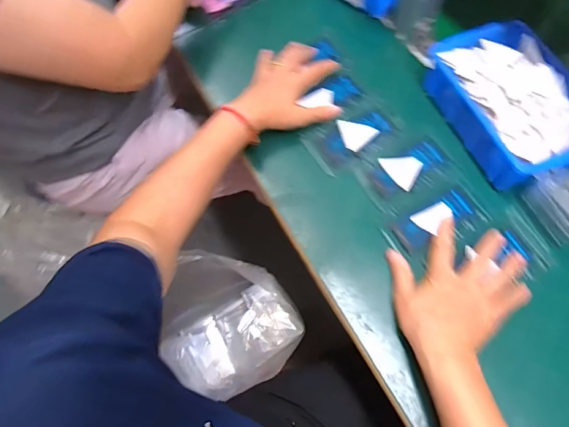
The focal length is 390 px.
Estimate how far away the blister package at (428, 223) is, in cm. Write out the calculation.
Edges: (398, 240), (465, 196)
Real span ~ 9.6 cm
Span in the image = sqrt((465 - 398)**2 + (240 - 196)**2) = 80 px
Depth = focal length * real span / span in the image = 390 * 9.6 / 80 = 46.8 cm
